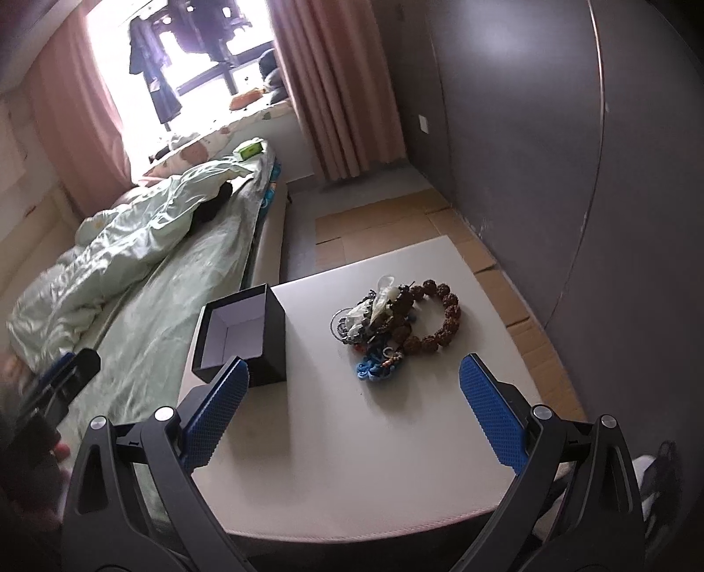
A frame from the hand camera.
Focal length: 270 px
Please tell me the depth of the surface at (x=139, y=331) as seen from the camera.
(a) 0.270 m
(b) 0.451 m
b
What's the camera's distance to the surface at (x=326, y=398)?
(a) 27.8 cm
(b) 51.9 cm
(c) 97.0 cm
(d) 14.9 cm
a
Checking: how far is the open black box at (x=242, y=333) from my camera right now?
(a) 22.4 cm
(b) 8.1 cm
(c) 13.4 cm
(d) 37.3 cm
d
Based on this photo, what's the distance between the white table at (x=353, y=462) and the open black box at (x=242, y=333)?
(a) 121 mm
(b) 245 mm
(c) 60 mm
b
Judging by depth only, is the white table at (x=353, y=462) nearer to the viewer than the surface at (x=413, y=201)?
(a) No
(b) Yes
b
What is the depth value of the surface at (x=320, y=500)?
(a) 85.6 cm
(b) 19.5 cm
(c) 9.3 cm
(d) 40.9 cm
b
